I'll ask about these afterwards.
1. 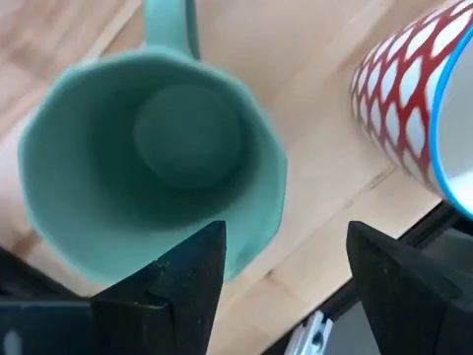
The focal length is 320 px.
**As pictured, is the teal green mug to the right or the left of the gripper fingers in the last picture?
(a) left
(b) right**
a

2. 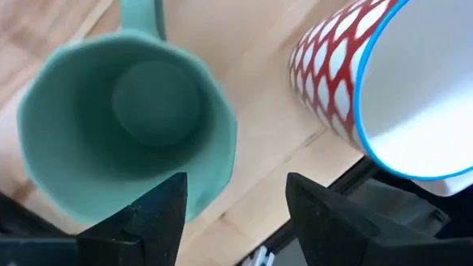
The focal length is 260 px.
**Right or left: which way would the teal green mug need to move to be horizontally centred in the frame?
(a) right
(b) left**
a

